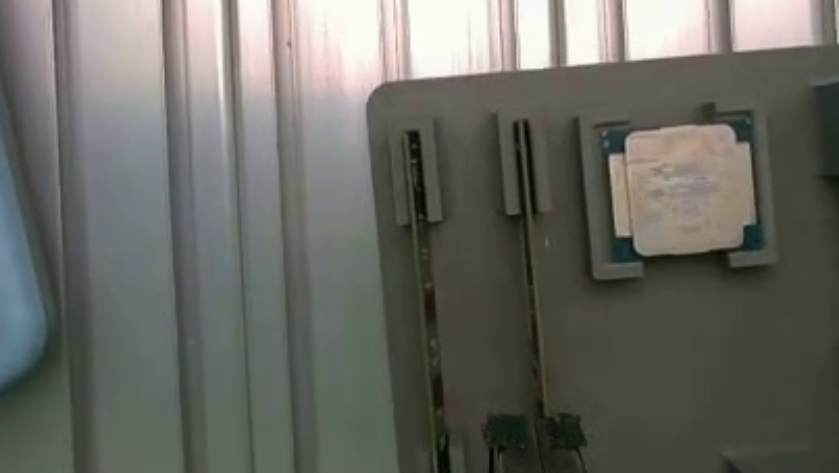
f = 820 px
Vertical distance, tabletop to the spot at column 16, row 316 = 35 millimeters.
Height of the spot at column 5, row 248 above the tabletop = 34 millimeters.
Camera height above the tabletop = 300 millimeters.
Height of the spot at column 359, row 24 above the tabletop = 0 millimeters.
